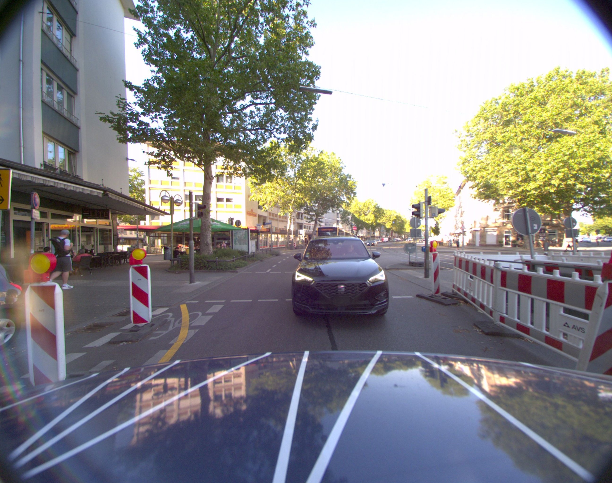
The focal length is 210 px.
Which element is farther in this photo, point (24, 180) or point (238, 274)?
point (238, 274)

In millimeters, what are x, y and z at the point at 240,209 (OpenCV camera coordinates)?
(-9951, -5141, 32254)

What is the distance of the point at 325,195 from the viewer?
137ft

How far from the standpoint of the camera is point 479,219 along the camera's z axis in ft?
139

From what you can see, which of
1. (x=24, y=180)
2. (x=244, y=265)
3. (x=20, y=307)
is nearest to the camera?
(x=20, y=307)

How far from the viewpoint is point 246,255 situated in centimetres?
1495

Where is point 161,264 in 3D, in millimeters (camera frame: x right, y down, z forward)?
(-10464, 1449, 15403)

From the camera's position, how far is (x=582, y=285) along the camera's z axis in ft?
10.6

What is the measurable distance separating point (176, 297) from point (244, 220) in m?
27.0

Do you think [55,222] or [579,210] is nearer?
[55,222]

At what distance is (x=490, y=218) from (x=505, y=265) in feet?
153

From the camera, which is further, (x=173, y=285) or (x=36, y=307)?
(x=173, y=285)

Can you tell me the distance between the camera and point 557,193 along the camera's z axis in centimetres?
2641

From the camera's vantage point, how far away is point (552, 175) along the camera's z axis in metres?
25.5

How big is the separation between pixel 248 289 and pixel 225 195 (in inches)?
1082

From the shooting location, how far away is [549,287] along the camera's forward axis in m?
2.63

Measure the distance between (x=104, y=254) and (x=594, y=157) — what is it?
40.5m

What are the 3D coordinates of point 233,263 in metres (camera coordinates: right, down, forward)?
(-3.83, 1.00, 11.12)

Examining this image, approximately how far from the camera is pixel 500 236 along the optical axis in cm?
3955

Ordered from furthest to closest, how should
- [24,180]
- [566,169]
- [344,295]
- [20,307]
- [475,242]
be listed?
[475,242]
[566,169]
[24,180]
[344,295]
[20,307]

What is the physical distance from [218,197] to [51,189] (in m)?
25.2

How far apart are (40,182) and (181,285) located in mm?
5149

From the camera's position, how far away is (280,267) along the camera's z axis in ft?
41.7
